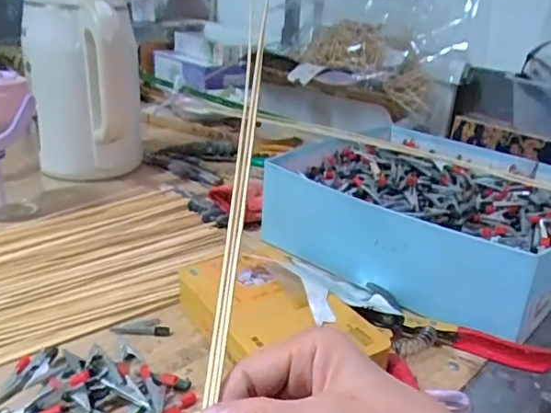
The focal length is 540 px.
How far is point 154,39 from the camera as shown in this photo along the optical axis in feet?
4.357

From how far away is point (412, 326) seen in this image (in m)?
0.468

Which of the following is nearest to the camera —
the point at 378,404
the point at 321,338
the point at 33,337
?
the point at 378,404

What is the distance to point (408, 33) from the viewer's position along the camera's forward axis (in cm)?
103.7

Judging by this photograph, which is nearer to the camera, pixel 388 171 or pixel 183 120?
pixel 388 171

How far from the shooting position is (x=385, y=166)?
688 mm

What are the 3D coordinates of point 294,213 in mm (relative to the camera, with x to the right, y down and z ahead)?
(21, 8, 580)

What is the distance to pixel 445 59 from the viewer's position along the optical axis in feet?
3.294

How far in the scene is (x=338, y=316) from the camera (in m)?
0.433

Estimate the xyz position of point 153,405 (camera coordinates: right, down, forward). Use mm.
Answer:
(-86, 140, 379)

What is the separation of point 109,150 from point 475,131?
0.562 meters

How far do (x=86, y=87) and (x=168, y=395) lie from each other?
45.5 centimetres

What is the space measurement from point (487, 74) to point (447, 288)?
0.681 m

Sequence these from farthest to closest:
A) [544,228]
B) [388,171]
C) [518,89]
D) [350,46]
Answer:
[350,46] → [518,89] → [388,171] → [544,228]

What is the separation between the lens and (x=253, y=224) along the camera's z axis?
0.659 m

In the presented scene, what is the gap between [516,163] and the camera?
0.673 m

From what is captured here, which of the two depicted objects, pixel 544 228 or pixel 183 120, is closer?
pixel 544 228

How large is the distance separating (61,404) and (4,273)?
0.619 ft

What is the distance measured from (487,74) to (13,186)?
843 millimetres

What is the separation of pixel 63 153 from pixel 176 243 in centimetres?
27.0

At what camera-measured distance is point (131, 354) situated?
0.430 meters

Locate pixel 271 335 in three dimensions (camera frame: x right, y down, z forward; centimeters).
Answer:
(-0.3, 9.8, 40.8)

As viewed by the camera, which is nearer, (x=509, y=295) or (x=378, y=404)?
(x=378, y=404)
